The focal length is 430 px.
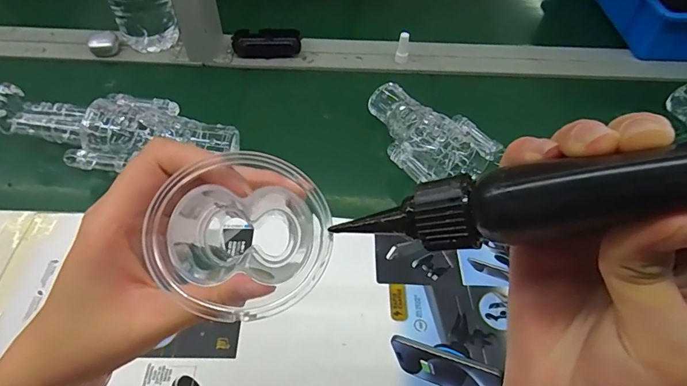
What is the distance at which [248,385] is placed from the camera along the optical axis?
1.277 ft

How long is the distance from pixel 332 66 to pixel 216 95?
19.4 cm

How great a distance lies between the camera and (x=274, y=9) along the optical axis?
3.112 ft

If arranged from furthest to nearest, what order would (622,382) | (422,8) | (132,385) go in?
(422,8) > (132,385) > (622,382)

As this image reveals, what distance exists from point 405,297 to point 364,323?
0.175 feet

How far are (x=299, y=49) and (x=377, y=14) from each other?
35.0 cm

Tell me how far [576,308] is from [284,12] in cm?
93.4

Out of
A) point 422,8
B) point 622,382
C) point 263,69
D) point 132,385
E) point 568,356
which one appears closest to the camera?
point 622,382

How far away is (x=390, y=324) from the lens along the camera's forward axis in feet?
1.43

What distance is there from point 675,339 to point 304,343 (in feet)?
1.09

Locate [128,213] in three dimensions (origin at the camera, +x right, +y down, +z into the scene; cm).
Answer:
(-8.8, 0.9, 17.4)

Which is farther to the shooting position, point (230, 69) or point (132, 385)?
point (230, 69)

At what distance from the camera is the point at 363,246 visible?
0.48 meters

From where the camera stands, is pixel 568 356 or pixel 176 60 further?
pixel 176 60

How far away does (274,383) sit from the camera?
0.39 meters

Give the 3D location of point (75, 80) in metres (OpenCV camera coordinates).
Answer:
(-0.420, -0.176, 0.672)

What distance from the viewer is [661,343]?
12.5 centimetres

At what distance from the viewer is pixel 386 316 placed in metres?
0.44

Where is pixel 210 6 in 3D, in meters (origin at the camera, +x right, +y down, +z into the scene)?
(-0.203, -0.285, 0.652)

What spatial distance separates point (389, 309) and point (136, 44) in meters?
0.61

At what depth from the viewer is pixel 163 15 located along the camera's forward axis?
0.68 m

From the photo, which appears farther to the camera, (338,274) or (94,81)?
(94,81)

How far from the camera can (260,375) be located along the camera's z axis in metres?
0.39
